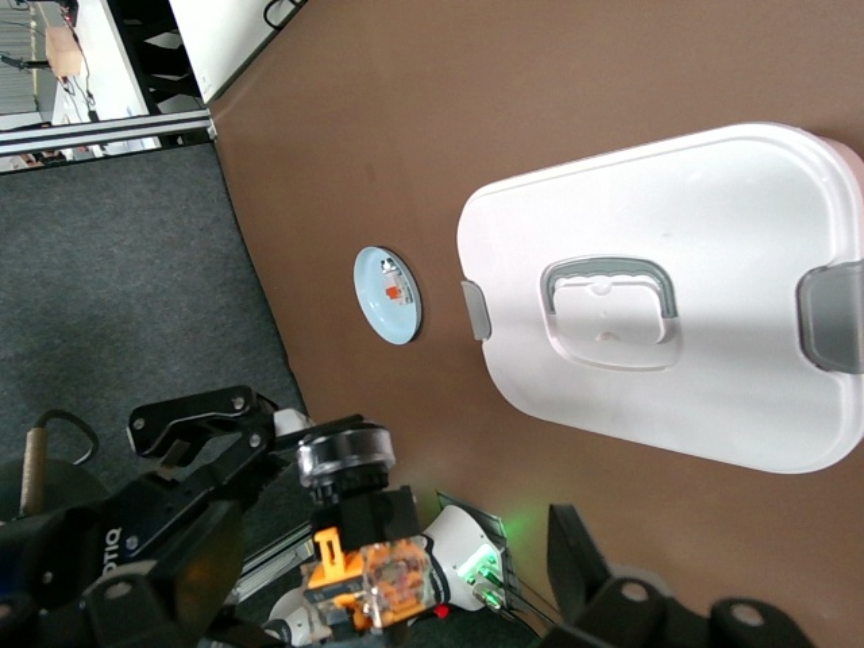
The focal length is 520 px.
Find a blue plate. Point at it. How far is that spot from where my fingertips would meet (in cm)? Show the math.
Where the fingertips would meet: at (400, 516), depth ≈ 16.4 cm
Blue plate: at (388, 296), depth ≈ 93.0 cm
Forward = object depth - fingertip depth = 93.0 - 16.4 = 76.6 cm
Right of the fingertips ≈ -7.3 cm
Down from the fingertips ≈ -11.4 cm
Straight-line distance = sqrt(forward^2 + right^2 + down^2) = sqrt(76.6^2 + (-7.3)^2 + (-11.4)^2) = 77.8 cm
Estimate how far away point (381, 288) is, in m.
0.946
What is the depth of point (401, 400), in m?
1.070
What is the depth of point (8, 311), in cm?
116.7
